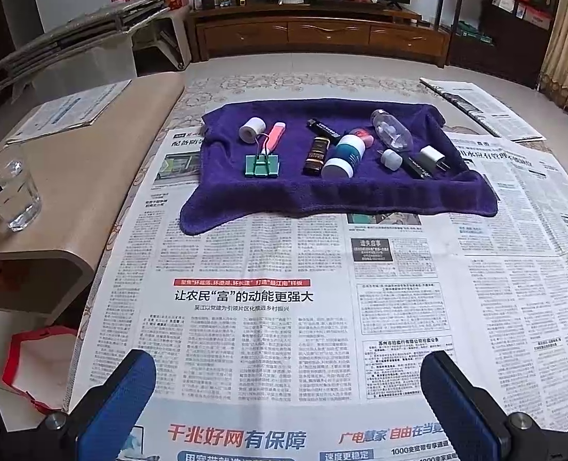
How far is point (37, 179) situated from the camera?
0.37 m

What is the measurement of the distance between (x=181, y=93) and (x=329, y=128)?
0.35 meters

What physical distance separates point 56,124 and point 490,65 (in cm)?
285.7

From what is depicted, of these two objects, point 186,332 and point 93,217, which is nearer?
point 186,332

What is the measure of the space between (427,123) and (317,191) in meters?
0.26

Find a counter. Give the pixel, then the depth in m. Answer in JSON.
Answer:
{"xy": [189, 94], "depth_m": 0.614}

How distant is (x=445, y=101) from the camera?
58.7cm

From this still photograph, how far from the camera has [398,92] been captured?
1.966 feet

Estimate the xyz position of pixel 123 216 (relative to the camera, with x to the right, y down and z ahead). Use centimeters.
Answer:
(-20.6, -2.2, 37.3)

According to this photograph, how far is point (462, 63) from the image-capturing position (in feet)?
6.54

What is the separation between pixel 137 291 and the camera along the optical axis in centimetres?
29.8

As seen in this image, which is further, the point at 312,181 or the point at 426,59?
the point at 426,59

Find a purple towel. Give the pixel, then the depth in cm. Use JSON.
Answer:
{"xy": [241, 209], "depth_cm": 35.9}

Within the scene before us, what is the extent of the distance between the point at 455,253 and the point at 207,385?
0.953ft

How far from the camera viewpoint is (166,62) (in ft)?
6.41

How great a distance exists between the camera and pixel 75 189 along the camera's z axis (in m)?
0.35

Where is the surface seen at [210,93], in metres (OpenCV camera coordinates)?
(-0.152, -0.287, 0.607)

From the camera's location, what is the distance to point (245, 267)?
0.31 metres

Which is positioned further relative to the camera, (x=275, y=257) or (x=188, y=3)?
(x=188, y=3)
